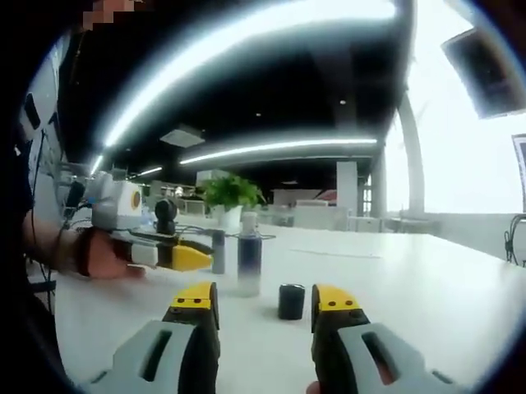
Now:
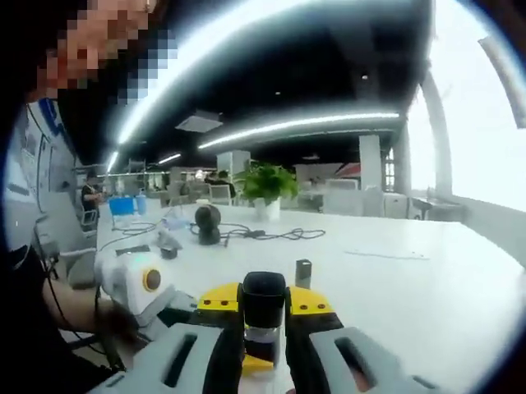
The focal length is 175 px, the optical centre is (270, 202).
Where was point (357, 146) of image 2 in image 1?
[334, 172]
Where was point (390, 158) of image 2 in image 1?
[368, 184]
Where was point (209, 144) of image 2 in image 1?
[191, 161]
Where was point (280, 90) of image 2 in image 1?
[261, 112]
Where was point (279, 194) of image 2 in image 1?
[238, 202]
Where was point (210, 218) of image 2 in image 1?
[168, 211]
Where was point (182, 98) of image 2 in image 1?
[169, 110]
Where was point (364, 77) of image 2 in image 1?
[342, 102]
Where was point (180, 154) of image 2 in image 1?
[161, 168]
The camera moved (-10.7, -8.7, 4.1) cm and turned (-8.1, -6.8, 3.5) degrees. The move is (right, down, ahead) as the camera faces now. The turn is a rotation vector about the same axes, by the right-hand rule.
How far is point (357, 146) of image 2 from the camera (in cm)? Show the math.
In image 1: (334, 172)
Lens distortion: too large to triangulate
Estimated depth: about 429.0 cm
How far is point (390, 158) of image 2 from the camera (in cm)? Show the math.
In image 1: (368, 184)
Lens distortion: too large to triangulate
Estimated depth: about 391.4 cm
